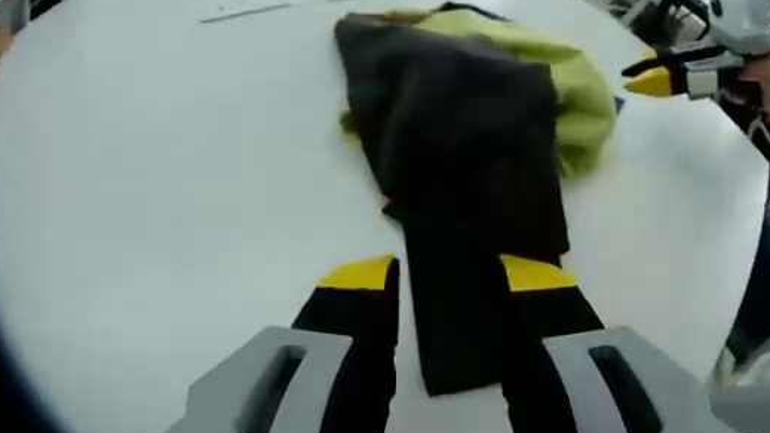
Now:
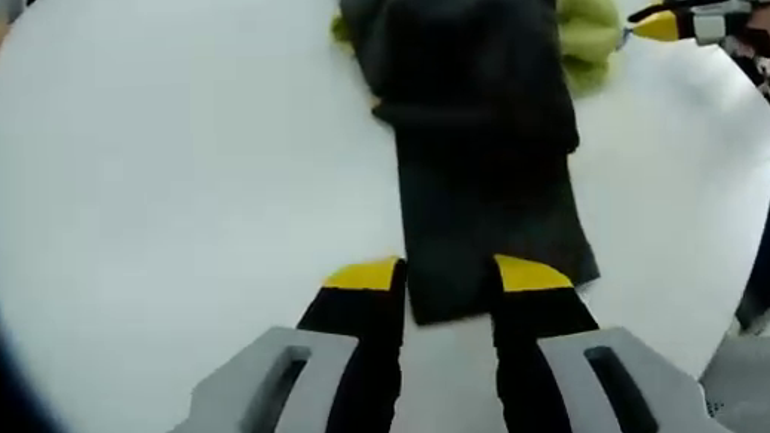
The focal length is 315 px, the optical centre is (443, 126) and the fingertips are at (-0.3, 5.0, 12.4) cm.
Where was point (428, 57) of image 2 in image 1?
[435, 170]
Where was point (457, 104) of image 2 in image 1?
[462, 212]
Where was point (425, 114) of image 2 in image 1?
[433, 219]
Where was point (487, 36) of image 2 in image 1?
[490, 153]
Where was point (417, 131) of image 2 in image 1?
[427, 232]
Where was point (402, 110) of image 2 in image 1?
[411, 213]
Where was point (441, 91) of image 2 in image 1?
[447, 199]
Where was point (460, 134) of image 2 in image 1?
[464, 238]
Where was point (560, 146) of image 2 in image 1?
[553, 252]
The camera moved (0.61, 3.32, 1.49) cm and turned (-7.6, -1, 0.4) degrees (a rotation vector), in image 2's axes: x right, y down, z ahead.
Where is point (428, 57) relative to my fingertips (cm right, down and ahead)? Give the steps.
In image 1: (435, 170)
Lens distortion: small
Without the rotation = (435, 170) rotated by (7.6, 1, -0.4) degrees = (441, 128)
Parallax in y = 128 - 57 = 71 px
Pixels from centre = 128 - 126 = 2 px
Depth = (focal length * move down - pixels from centre * move ahead) / parallax = (315 * 3.32 - 2 * 1.49) / 71 = (1045.8 - 2.98) / 71 = 1042.82 / 71 = 14.7 cm
Right of the camera = (x - centre x) * depth / focal length = (428 - 443) * 14.7 / 315 = -0.7 cm
Down from the camera = (y - centre y) * depth / focal length = (57 - 126) * 14.7 / 315 = -3.2 cm
Offset = (right, down, depth) - fingertips = (-0.7, -3.2, 14.7) - (-0.3, 5.0, 12.4) = (-0.4, -8.2, 2.3) cm
Between the fingers? no
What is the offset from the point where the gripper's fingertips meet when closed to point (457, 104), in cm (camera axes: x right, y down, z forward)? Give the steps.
In image 1: (462, 212)
Lens distortion: small
Without the rotation = (462, 212) rotated by (7.6, 1, -0.4) degrees = (467, 168)
Parallax in y = 168 - 104 = 64 px
Pixels from centre = 168 - 126 = 42 px
Depth = (focal length * move down - pixels from centre * move ahead) / parallax = (315 * 3.32 - 42 * 1.49) / 64 = (1045.8 - 62.58) / 64 = 983.22 / 64 = 15.4 cm
Right of the camera = (x - centre x) * depth / focal length = (457 - 443) * 15.4 / 315 = 0.7 cm
Down from the camera = (y - centre y) * depth / focal length = (104 - 126) * 15.4 / 315 = -1.1 cm
Offset = (right, down, depth) - fingertips = (0.7, -1.1, 15.4) - (-0.3, 5.0, 12.4) = (1.0, -6.1, 3.0) cm
Between the fingers? no
